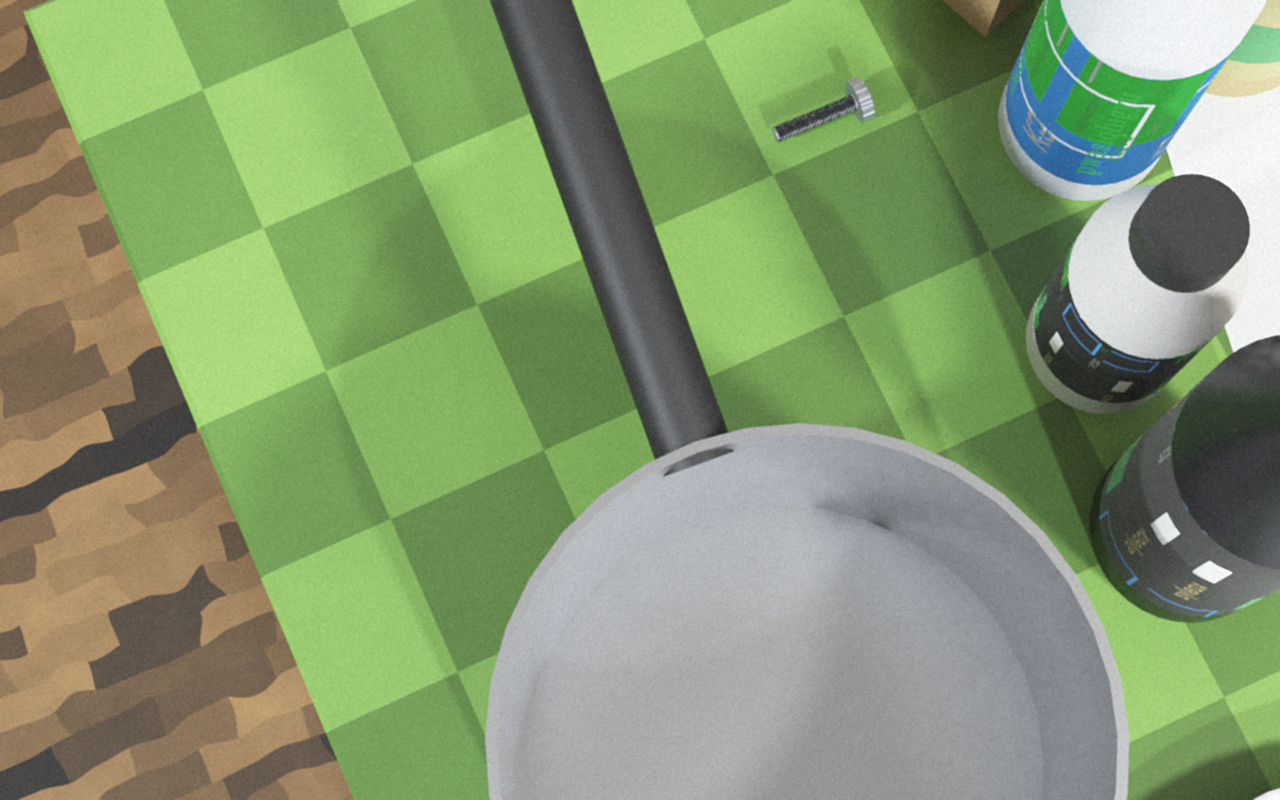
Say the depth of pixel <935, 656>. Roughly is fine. 64cm, roughly.
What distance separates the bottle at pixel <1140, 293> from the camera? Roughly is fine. The depth is 58cm.
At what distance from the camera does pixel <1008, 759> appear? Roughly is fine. Somewhere near 64cm.
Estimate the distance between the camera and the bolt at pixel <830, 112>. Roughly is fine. The bolt at pixel <830, 112> sits about 68cm away.
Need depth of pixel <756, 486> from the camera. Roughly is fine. Maybe 63cm.
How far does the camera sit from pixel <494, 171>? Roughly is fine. 69cm from the camera.
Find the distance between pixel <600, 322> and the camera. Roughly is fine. 67cm, roughly.
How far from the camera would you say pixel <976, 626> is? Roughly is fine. Depth: 65cm.
